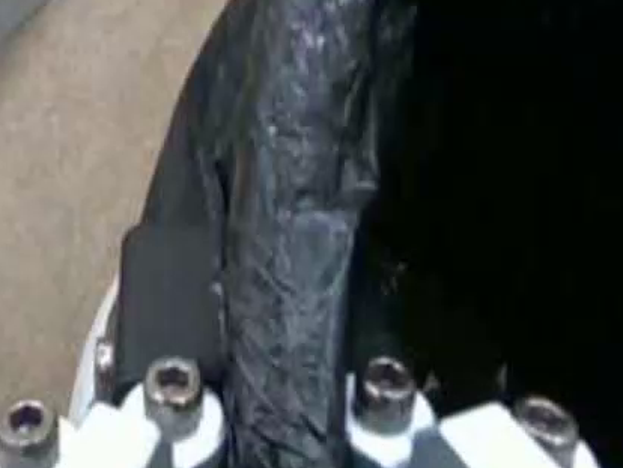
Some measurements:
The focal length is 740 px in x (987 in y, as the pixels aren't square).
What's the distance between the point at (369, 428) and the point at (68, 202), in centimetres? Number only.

52.0

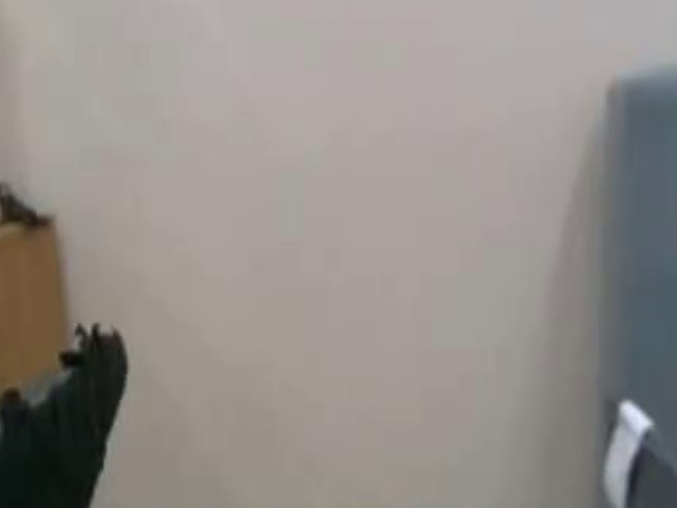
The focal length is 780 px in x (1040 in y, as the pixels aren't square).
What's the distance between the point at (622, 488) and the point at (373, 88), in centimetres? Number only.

56.9

